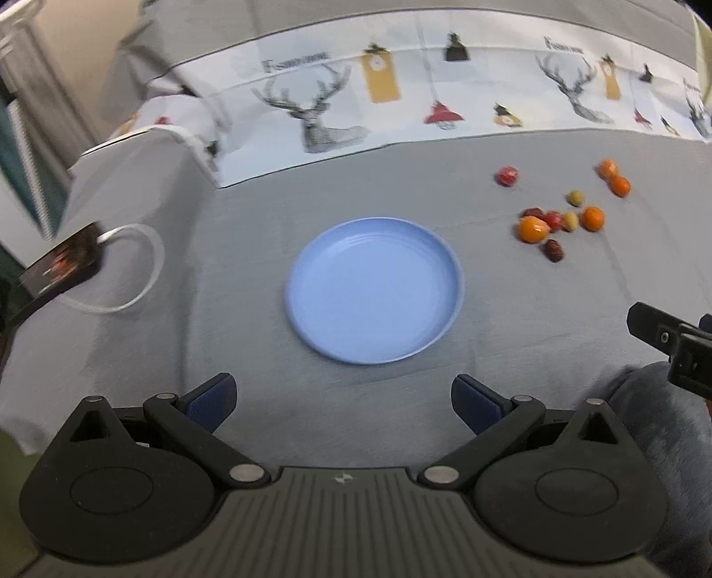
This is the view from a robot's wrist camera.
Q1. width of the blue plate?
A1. 201 mm

